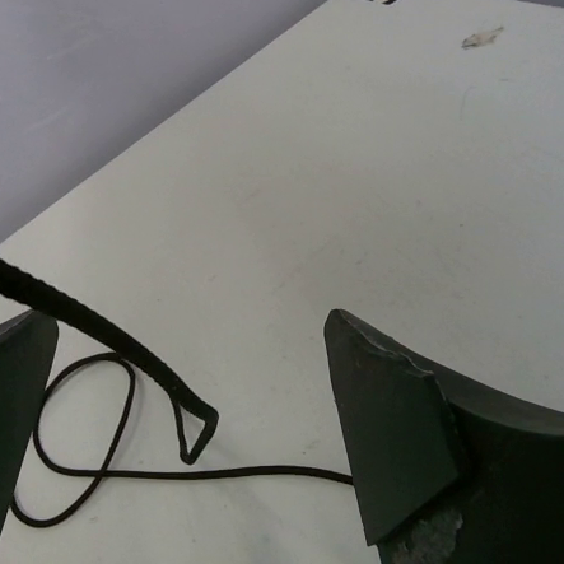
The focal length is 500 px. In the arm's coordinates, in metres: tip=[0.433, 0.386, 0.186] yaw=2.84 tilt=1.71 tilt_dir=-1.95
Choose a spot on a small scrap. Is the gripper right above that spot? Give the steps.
Small scrap: pixel (479, 38)
Going straight down, the gripper lands at: (346, 511)
Gap right in the image ≈ 0.195 m
Gap up in the image ≈ 0.345 m
Image right, in the arm's axes = (cos(yaw), sin(yaw)) = (cos(2.84), sin(2.84)) = (-0.955, 0.297)
Image up, in the arm's axes = (-sin(yaw), cos(yaw)) = (-0.297, -0.955)
Move = gap right × image right + gap up × image up = 0.195 × (-0.955, 0.297) + 0.345 × (-0.297, -0.955) = (-0.289, -0.272) m
Target = tip + move = (0.433, 0.386) + (-0.289, -0.272) = (0.144, 0.114) m
Distance to move = √((-0.289)² + (-0.272)²) = 0.397 m
Lined up (within 0.02 m)? 0.397 ≥ 0.02, so no
